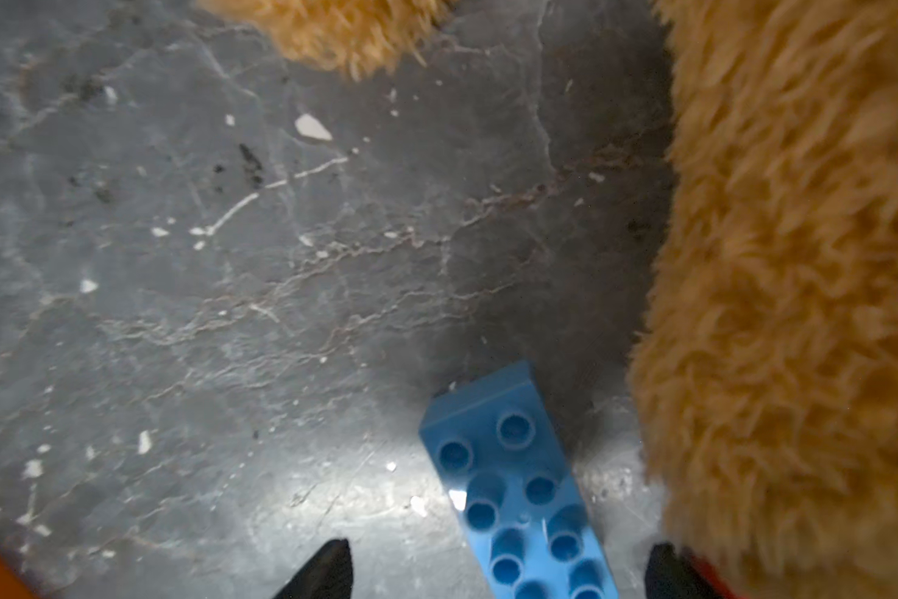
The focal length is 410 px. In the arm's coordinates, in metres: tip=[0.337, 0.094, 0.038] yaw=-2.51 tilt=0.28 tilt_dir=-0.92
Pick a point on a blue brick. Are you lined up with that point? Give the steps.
Blue brick: at (519, 505)
Going straight down, the gripper lands at: (509, 536)
Error right in the picture ~ 0.002 m
Error up in the picture ~ 0.007 m
Picture right, in the arm's axes = (cos(yaw), sin(yaw)) = (cos(-2.51), sin(-2.51)) = (-0.807, -0.590)
Picture up, in the arm's axes = (-sin(yaw), cos(yaw)) = (0.590, -0.807)
Move = error right * picture right + error up * picture up = 0.002 * (-0.807, -0.590) + 0.007 * (0.590, -0.807) = (0.003, -0.007) m
Goal = tip + move = (0.337, 0.094) + (0.003, -0.007) = (0.340, 0.087) m
Length of the move = sqrt(0.003**2 + (-0.007)**2) = 0.008 m
Lined up (within 0.02 m)? 0.008 < 0.02, so yes
